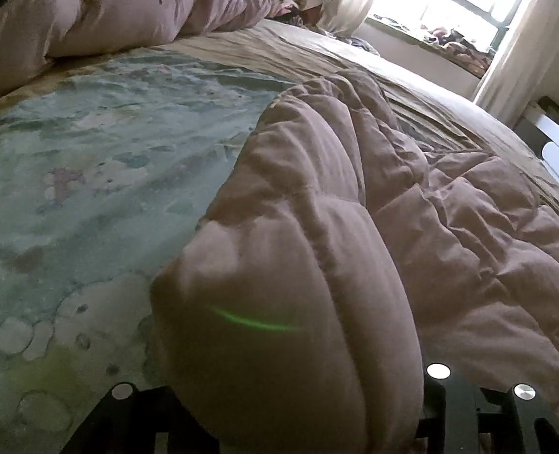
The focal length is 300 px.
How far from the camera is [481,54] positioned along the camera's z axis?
75.31 inches

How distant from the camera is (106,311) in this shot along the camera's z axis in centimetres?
15.4

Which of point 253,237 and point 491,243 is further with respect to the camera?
point 491,243

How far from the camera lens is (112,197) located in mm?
227

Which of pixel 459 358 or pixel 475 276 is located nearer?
pixel 459 358

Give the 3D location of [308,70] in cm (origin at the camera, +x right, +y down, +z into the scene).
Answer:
(6.2, -39.6, 67.7)

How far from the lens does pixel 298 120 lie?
0.372ft

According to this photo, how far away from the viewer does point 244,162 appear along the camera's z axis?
0.329 feet

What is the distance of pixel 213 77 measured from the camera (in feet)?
1.625

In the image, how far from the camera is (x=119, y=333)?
14.7cm

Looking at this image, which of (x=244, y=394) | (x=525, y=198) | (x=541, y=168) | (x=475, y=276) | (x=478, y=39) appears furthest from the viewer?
(x=478, y=39)

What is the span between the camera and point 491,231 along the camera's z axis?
0.440 ft

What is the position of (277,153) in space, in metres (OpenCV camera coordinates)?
(-0.001, -0.025, 0.098)

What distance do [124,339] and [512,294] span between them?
206 millimetres

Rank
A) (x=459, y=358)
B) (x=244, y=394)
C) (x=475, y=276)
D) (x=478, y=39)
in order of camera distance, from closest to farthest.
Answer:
1. (x=244, y=394)
2. (x=459, y=358)
3. (x=475, y=276)
4. (x=478, y=39)

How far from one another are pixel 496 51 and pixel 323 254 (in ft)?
10.228

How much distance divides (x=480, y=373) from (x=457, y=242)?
0.218 feet

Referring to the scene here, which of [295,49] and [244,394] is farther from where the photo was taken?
[295,49]

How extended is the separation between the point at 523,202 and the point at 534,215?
0.040 feet

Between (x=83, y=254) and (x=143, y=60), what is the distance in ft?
1.688

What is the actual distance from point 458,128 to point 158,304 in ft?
2.852

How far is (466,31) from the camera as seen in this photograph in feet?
6.868

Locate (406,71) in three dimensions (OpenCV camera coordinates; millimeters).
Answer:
(624, -821, 1289)
